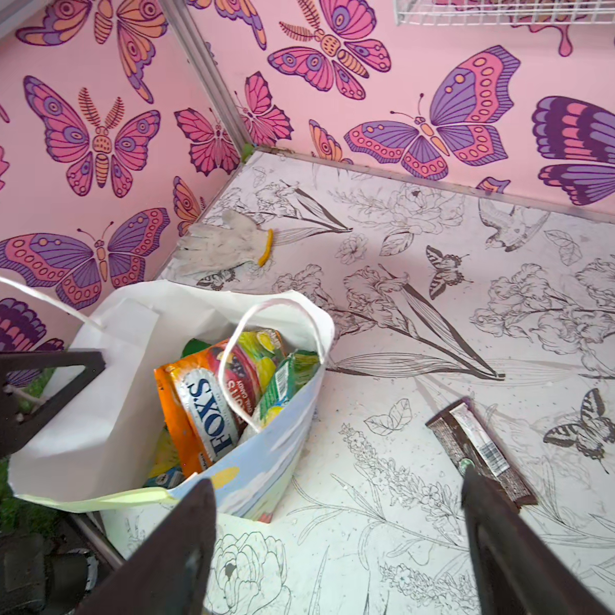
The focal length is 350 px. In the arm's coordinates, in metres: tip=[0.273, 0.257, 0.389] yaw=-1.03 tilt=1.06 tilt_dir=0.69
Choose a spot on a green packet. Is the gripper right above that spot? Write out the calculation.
Green packet: at (296, 370)
Spot straight below the gripper: (420, 527)
Error right in the image: about -0.087 m
Error up in the image: about 0.116 m
Image right, in the arm's axes = (cos(yaw), sin(yaw)) = (cos(-1.03), sin(-1.03)) = (0.515, -0.857)
Image up, in the arm's axes = (-sin(yaw), cos(yaw)) = (0.857, 0.515)
Move = error right * image right + error up * image up = -0.087 * (0.515, -0.857) + 0.116 * (0.857, 0.515) = (0.055, 0.134) m
Target = tip + move = (0.273, 0.257) + (0.055, 0.134) = (0.328, 0.391) m
Length of the move = sqrt(0.055^2 + 0.134^2) = 0.145 m
Lined up (within 0.02 m)? 0.145 >= 0.02, so no
